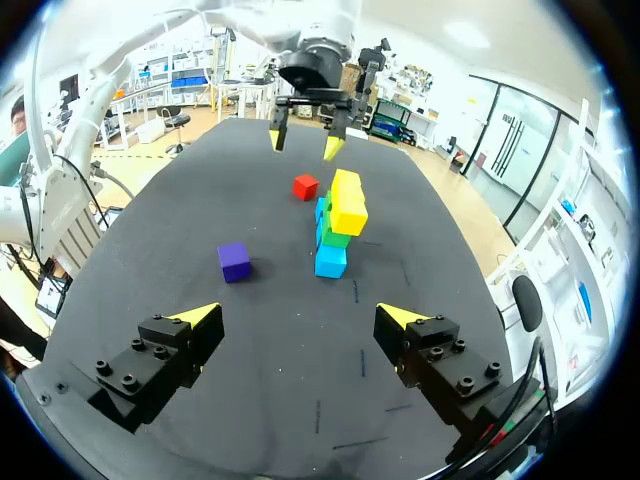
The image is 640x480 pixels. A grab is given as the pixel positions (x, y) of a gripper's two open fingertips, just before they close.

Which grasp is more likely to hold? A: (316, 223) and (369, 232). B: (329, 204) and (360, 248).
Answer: A

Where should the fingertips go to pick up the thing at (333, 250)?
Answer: [[312, 196], [373, 229]]

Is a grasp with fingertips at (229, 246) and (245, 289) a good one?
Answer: Yes

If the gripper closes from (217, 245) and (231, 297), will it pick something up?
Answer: Yes

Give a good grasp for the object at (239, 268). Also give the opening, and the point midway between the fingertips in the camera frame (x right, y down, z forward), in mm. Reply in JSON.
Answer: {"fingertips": [[212, 271], [256, 261]], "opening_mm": 52, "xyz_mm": [-82, 38, 229]}

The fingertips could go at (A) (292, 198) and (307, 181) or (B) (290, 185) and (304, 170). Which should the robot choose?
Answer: A

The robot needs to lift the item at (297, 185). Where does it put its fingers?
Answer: [[285, 189], [324, 193]]

